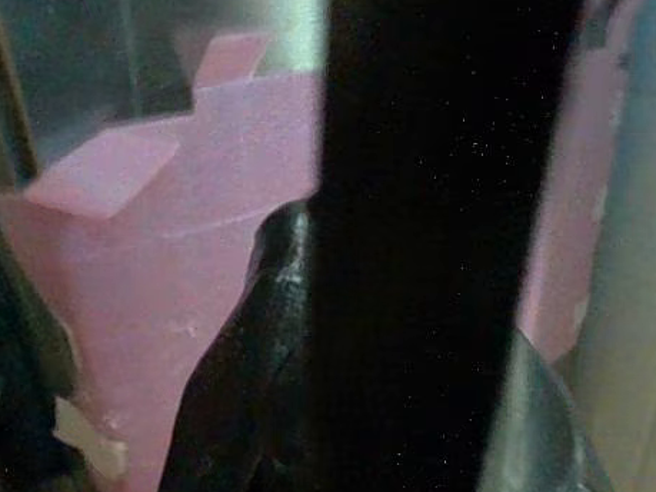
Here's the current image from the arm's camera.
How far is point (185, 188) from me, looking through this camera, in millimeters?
Maybe 315 mm.
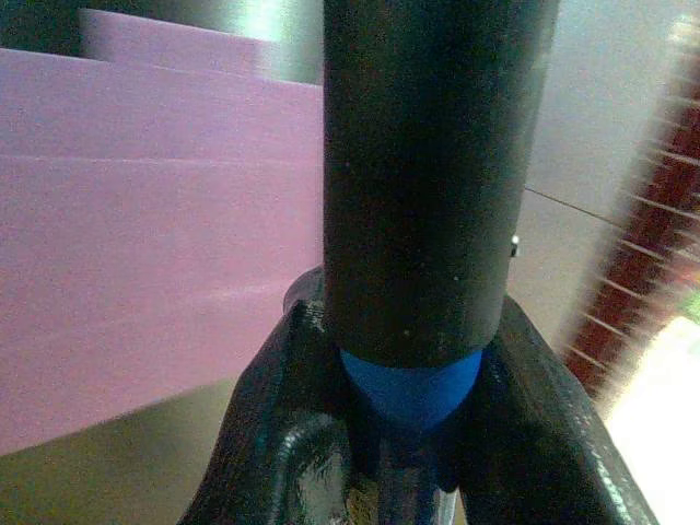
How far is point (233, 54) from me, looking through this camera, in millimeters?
Maybe 411 mm.
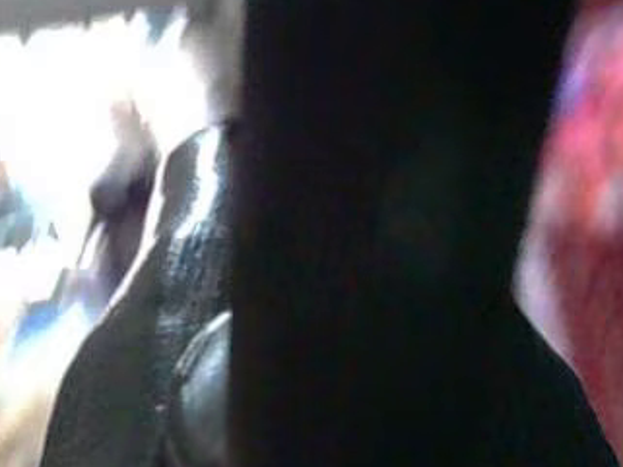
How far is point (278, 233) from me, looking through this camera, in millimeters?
Maybe 54 mm.
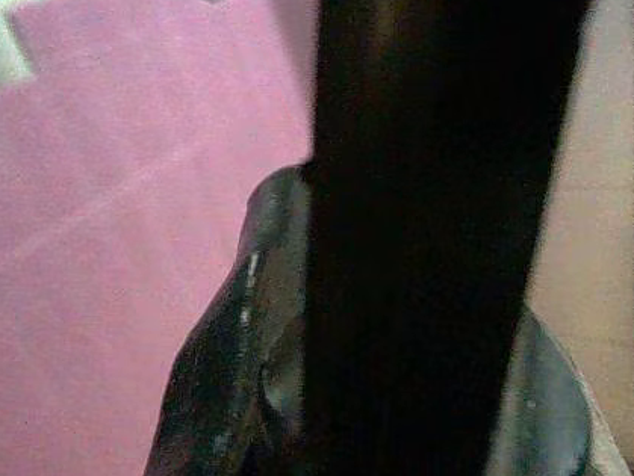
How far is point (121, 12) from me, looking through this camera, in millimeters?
Maybe 373 mm.
